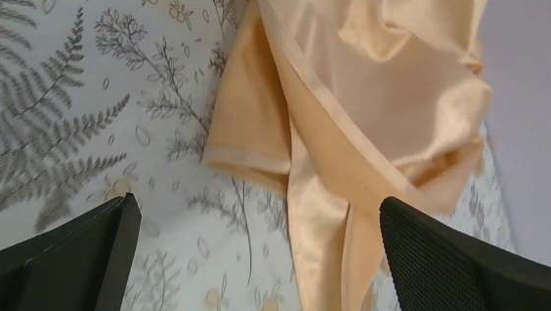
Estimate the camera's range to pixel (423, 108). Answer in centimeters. 25.5
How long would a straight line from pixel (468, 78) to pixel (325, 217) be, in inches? 4.8
